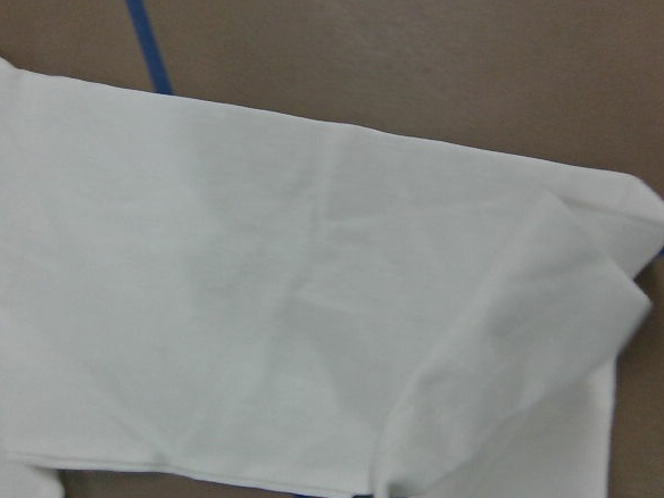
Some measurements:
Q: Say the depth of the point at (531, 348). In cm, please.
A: Its depth is about 22.6 cm.
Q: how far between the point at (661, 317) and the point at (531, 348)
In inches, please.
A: Somewhere around 2.2 in.
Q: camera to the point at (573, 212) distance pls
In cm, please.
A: It's about 23.2 cm away.
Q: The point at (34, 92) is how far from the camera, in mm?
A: Close to 312 mm.
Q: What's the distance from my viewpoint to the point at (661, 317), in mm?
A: Depth: 222 mm.
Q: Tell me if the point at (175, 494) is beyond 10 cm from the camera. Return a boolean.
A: true
